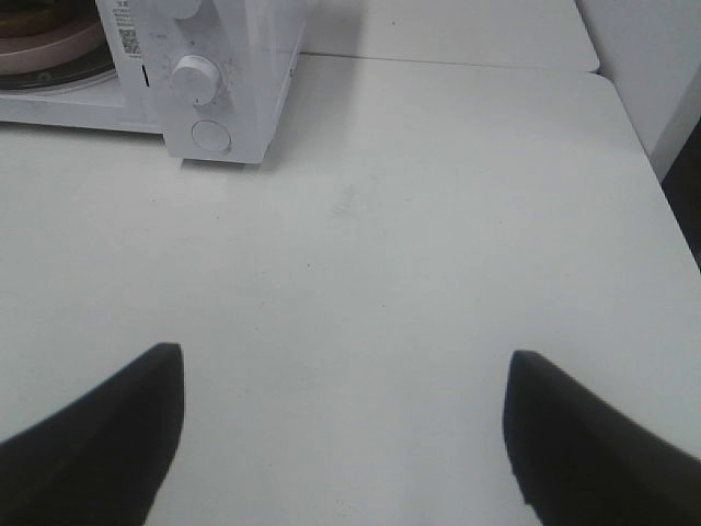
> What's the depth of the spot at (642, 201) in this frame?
About 0.54 m.
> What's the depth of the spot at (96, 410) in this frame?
About 0.09 m.
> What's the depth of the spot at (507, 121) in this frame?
About 0.62 m.
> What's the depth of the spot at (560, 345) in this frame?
About 0.42 m.
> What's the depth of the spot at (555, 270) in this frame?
About 0.47 m.
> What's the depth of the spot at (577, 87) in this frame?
About 0.67 m.
